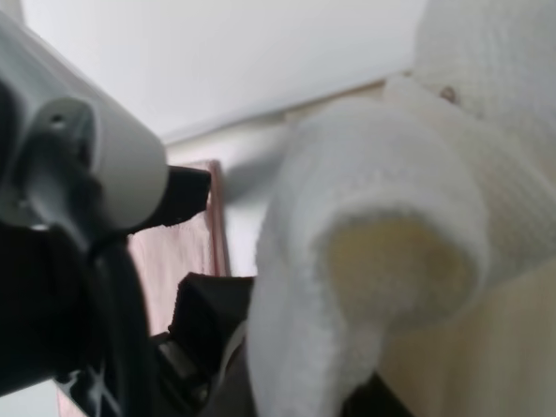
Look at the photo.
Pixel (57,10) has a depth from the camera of 37 cm.
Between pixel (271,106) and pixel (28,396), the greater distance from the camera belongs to pixel (28,396).
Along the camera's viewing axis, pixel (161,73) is 30 cm out.
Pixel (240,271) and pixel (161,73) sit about 11 cm from each other.
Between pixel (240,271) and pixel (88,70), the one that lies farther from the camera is pixel (88,70).
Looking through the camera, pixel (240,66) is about 26 cm away.
